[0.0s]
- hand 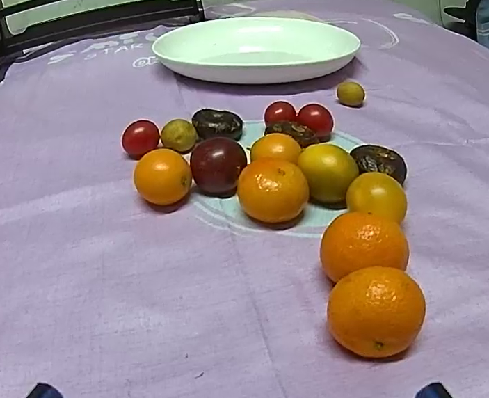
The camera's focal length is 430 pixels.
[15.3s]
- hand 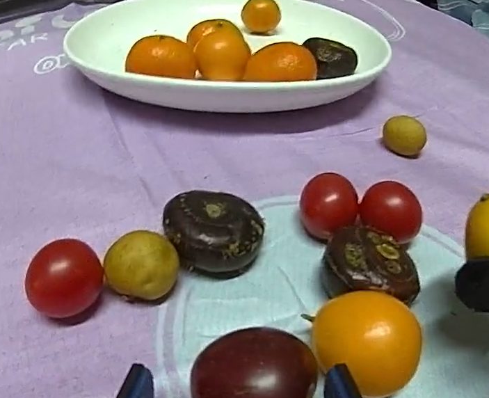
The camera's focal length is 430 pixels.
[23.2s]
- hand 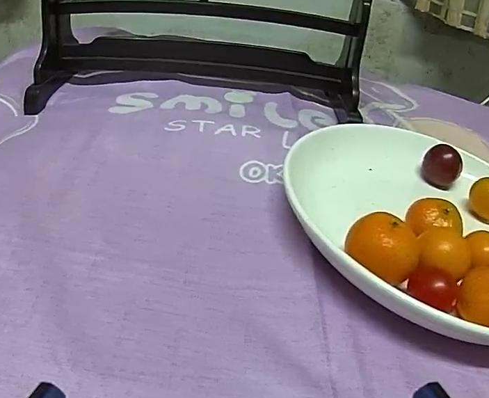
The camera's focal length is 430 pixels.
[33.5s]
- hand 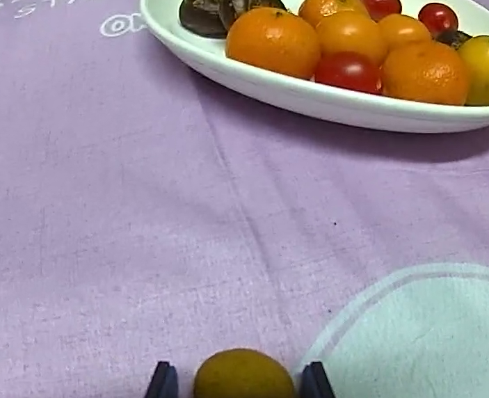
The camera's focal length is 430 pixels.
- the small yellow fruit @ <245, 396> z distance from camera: 99 mm
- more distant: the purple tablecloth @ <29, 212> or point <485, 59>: point <485, 59>
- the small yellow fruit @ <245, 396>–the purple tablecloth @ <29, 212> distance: 114 mm
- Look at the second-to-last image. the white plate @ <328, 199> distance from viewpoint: 318 mm
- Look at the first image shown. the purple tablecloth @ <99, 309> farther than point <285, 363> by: 30 mm
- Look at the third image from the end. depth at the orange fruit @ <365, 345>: 120 mm
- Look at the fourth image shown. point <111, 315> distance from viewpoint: 130 mm
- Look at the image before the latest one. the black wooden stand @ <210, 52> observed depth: 459 mm
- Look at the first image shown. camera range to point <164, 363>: 180 mm
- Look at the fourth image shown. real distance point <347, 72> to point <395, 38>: 58 mm
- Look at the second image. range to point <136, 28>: 369 mm
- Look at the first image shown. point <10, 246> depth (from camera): 253 mm
